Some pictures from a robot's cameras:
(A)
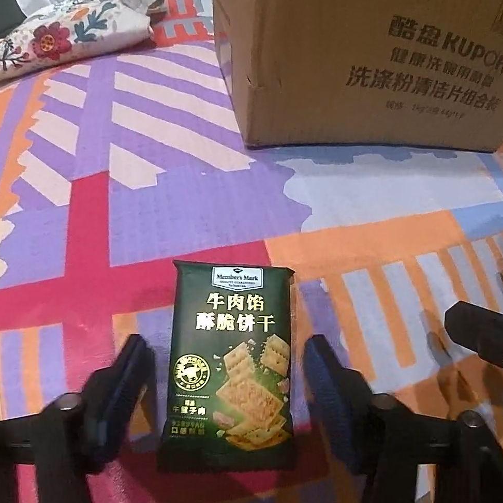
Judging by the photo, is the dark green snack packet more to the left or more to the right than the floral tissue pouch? right
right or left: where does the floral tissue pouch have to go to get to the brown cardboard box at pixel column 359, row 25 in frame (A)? right
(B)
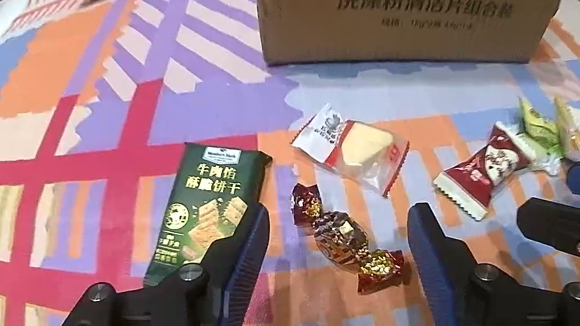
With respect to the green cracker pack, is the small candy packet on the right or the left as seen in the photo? right
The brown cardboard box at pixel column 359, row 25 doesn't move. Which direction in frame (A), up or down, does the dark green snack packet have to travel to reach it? up
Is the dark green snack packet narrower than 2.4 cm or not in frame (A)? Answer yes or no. No.
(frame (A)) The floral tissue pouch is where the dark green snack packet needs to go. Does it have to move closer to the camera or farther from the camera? farther
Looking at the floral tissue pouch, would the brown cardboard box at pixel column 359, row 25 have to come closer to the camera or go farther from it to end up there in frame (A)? farther
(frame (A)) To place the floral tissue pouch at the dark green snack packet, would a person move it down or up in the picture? down
